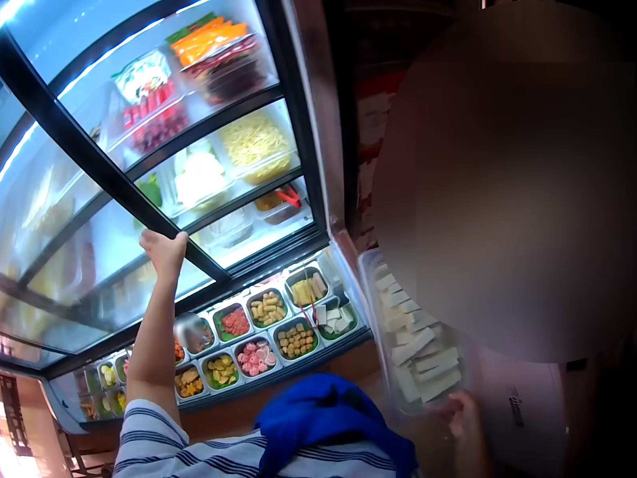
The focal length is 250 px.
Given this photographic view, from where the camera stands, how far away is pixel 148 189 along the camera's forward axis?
50.9 centimetres

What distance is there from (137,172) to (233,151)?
0.830 ft

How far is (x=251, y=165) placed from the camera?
0.501 metres

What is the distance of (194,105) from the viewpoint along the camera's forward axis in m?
0.399

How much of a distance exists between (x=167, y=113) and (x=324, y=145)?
30.1 cm

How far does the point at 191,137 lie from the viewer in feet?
1.239

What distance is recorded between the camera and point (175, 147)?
0.369 m

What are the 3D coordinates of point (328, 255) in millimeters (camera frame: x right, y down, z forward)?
(38, 62, 947)

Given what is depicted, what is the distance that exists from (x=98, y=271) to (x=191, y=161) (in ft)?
1.471

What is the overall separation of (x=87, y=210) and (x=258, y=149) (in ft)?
1.353

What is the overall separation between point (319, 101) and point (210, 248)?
1.864 ft

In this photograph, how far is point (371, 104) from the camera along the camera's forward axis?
1.736 feet

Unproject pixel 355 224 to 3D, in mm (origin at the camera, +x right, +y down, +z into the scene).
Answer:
(127, -50, 839)

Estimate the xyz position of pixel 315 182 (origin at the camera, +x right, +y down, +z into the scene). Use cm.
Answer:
(-0.5, -13.2, 56.1)

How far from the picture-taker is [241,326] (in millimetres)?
925

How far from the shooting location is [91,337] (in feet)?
1.974

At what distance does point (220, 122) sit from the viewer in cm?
39.4
